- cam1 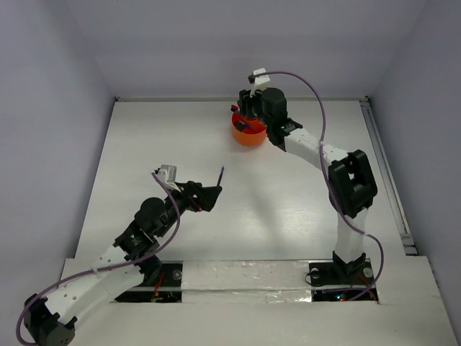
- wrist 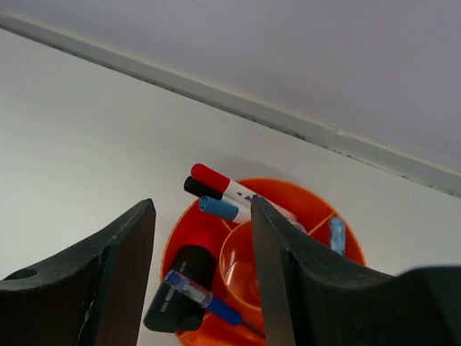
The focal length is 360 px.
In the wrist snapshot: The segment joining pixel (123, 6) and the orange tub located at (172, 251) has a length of 31.0 centimeters.
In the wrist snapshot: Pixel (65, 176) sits 39.4 centimeters from the camera.
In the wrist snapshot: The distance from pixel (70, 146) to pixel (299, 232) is 37.8 centimeters.
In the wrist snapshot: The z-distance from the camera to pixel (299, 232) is 10.4 centimeters.
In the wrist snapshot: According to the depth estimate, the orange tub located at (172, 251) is 26.6 centimeters from the camera.
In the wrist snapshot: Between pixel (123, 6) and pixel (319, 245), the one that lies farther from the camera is pixel (123, 6).
